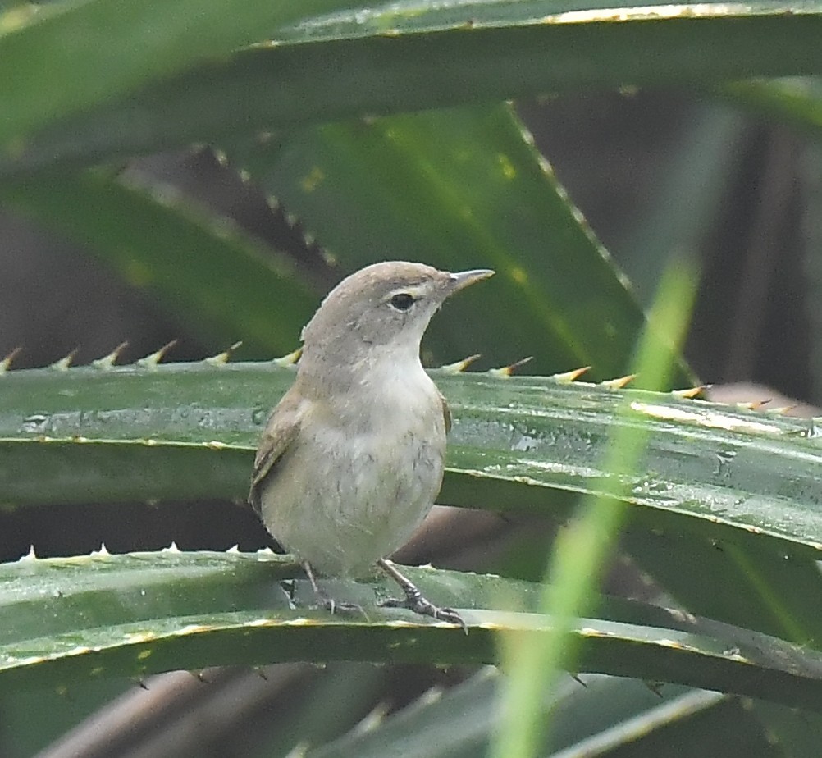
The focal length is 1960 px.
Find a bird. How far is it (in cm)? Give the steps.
Pixel: (360, 431)
Opposite edges: (331, 609), (390, 261)
Size in pixels = √((390 − 331)² + (609 − 261)²) = 353 px
Actual size ≈ 7.8 cm
Distance from the camera = focal length × actual size / size in pixels = 1960 × 7.8 / 353 = 43.3 cm
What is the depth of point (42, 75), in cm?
23.6
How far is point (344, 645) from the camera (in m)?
0.339
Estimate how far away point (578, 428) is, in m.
0.370
